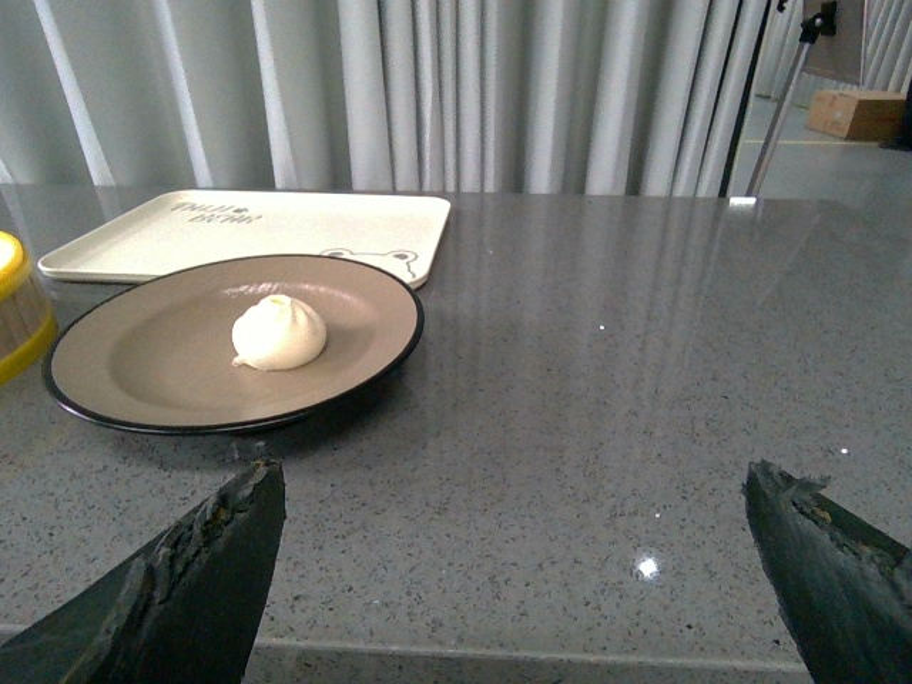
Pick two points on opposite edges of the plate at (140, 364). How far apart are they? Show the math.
True size ~ 21.4 cm
Opposite edges: (44, 378), (422, 313)
Size in the image = sqrt((422 - 44)**2 + (378 - 313)**2) = 384 px
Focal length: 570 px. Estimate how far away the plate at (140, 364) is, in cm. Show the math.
Depth = focal length * true size / size in the image = 570 * 21.4 / 384 = 31.8 cm
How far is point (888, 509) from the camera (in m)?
0.286
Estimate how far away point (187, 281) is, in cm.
42.2
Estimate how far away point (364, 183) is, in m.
0.783
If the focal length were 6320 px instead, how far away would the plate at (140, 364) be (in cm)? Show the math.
Depth = focal length * true size / size in the image = 6320 * 21.4 / 384 = 352.2 cm
